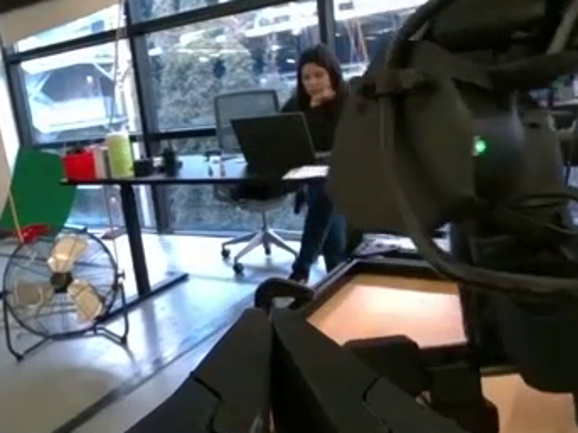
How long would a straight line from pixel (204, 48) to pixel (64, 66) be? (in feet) 4.3 ft
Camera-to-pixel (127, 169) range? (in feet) 8.3 ft
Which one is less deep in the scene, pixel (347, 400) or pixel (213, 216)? pixel (347, 400)
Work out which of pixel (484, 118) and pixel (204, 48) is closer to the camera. pixel (484, 118)
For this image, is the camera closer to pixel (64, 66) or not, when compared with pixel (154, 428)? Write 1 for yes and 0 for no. 0
